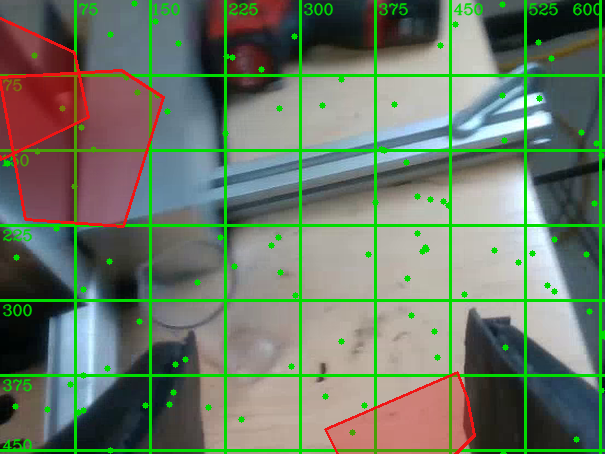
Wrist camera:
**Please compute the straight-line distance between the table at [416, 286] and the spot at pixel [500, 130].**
127mm

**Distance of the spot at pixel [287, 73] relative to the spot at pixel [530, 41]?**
1243mm

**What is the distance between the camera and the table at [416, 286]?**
457mm

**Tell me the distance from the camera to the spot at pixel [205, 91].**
535mm

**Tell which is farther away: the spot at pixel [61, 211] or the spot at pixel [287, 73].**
the spot at pixel [287, 73]

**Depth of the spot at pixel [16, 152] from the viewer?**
390mm

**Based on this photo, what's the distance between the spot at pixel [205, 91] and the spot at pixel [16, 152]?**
181mm

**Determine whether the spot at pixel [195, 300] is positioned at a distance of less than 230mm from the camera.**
no

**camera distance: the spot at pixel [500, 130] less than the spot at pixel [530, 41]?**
yes

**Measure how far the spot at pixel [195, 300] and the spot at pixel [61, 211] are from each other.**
112mm

